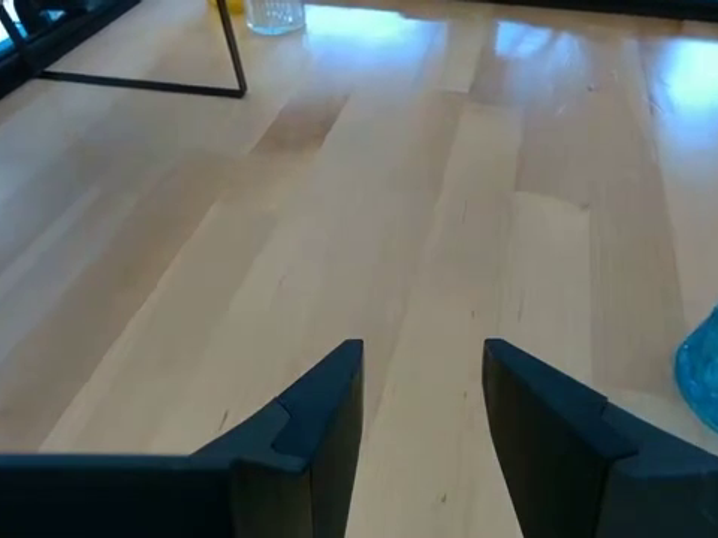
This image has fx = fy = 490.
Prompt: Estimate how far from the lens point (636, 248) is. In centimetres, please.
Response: 26.9

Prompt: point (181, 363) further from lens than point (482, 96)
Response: No.

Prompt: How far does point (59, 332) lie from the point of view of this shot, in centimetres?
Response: 25.2

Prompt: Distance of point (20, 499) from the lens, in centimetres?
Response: 3.6

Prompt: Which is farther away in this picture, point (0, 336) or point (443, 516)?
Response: point (0, 336)

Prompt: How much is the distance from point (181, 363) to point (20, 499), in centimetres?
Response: 21.2

